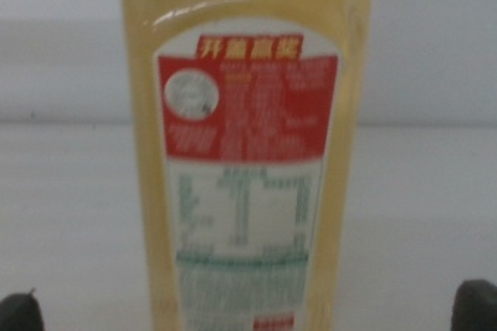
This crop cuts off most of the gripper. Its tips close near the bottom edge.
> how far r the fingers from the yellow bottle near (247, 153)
Around 55mm to the yellow bottle near (247, 153).
